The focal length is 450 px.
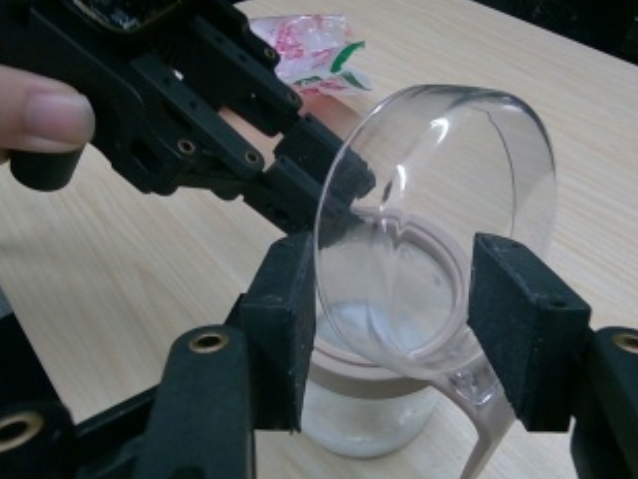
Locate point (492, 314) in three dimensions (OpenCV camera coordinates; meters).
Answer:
(0.034, 0.015, 0.086)

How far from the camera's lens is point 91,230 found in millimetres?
316

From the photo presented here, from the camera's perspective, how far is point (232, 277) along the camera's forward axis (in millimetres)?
286

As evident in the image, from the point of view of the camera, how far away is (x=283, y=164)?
6.32 inches

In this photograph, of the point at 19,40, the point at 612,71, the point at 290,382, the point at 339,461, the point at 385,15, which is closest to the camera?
the point at 290,382

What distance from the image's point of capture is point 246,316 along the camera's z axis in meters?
0.071

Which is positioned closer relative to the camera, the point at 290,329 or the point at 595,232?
the point at 290,329

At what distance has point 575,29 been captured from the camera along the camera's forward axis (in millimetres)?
1693

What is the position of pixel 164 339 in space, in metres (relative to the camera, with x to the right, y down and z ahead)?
(-0.086, 0.056, 0.259)

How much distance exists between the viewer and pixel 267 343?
72 mm

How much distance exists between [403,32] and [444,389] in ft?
1.565

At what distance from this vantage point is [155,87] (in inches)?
5.52

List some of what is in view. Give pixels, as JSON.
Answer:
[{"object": "tilted clear lid", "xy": [436, 221]}, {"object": "glass jar", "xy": [374, 405]}]

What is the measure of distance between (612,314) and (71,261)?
34.2 cm

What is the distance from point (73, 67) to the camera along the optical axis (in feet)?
0.455

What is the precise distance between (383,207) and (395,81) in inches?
15.00

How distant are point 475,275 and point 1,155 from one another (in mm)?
185

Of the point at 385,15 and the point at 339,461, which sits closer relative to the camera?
the point at 339,461
